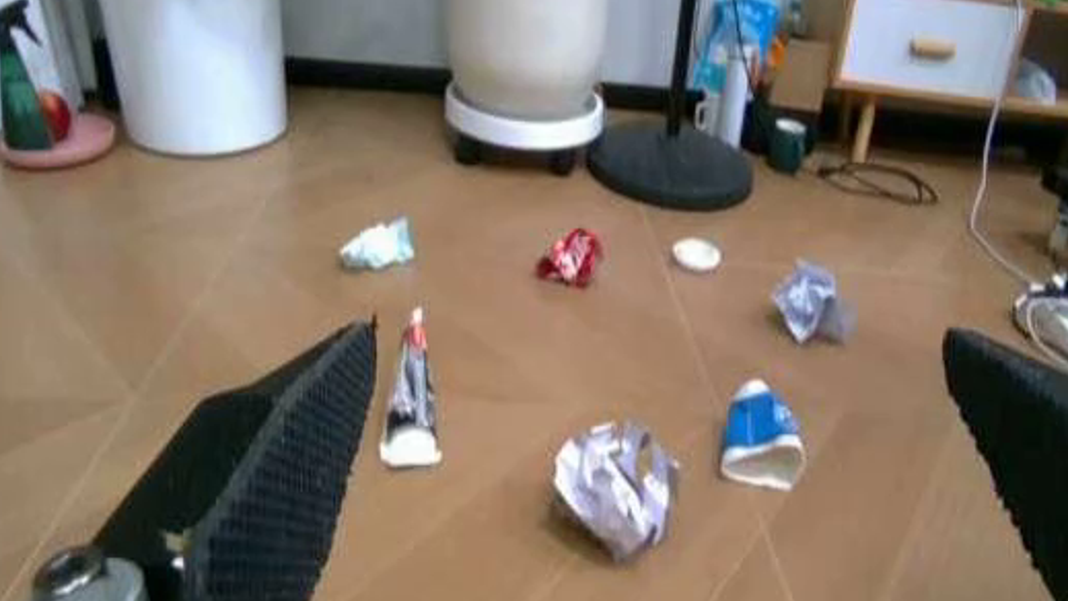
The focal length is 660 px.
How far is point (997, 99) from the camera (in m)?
1.823
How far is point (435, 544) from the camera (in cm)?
74.9
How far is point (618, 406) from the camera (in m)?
0.969
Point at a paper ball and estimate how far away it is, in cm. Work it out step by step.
Position in the image: (612, 484)
Endpoints: (579, 523), (658, 444)
Apparent size = √((658 − 579)² + (523 − 444)²) = 112 px
Real size ≈ 12.1 cm
Distance from the camera = focal length × real size / apparent size = 660 × 12.1 / 112 = 71.3 cm
